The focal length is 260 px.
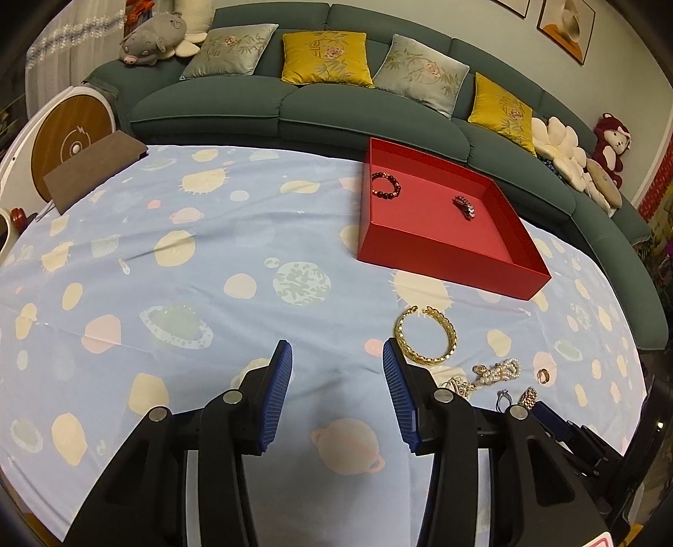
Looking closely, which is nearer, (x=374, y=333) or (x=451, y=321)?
(x=374, y=333)

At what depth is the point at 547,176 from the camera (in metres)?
0.839

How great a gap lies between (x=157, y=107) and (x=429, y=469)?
126.6 centimetres

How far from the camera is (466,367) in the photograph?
20.5 cm

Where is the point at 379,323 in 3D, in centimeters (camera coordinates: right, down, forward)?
(3.5, 3.5, 21.8)

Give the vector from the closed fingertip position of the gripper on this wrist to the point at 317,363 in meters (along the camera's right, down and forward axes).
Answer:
(-0.015, 0.025, 0.057)

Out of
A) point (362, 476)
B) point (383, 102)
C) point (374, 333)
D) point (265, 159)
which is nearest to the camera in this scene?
point (362, 476)

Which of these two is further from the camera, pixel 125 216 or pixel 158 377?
pixel 125 216

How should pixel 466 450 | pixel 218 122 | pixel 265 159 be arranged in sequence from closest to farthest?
pixel 466 450, pixel 265 159, pixel 218 122

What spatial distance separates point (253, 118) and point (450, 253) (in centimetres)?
84.5

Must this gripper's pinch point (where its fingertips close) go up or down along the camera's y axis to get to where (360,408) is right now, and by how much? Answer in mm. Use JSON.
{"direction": "down", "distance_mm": 55}

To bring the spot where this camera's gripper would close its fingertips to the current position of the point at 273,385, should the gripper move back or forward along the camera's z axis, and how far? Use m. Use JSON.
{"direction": "back", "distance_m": 0.044}

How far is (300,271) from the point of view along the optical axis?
0.783 feet

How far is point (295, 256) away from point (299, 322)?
0.072 meters

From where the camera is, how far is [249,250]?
0.796 feet

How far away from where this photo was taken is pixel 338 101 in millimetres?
758

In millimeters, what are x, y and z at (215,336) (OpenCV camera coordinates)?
(-95, 41, 183)

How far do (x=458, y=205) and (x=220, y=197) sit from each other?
1.167 ft

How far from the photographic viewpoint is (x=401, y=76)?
0.909 metres

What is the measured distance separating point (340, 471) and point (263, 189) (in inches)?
12.19

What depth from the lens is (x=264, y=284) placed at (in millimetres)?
222

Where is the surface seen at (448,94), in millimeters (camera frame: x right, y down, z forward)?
(523, -898, 919)

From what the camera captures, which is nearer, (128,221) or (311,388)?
(311,388)

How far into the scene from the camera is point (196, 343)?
0.175 metres

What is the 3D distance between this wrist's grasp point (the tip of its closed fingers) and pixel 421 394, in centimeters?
5.8

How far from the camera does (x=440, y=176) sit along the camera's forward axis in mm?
403

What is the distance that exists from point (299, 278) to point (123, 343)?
0.169 m
